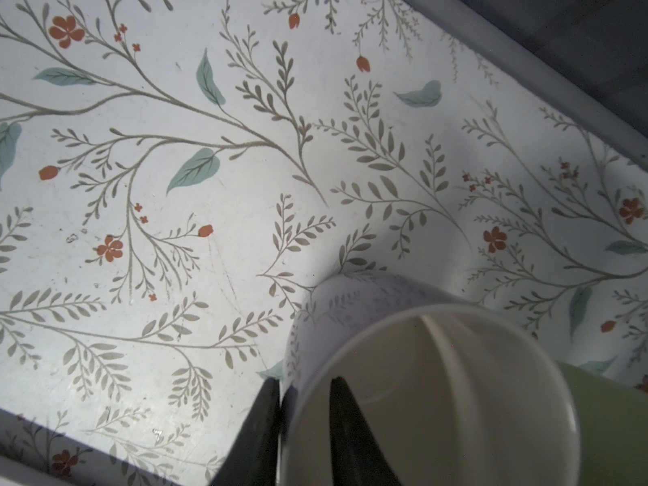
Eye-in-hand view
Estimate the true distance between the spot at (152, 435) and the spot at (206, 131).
6.4 inches

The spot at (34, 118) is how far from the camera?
5.1 inches

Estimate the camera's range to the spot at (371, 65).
6.1 inches

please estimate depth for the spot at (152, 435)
5.9 inches

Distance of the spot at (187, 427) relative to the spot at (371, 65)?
8.7 inches

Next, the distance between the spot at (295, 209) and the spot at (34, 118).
5.6 inches

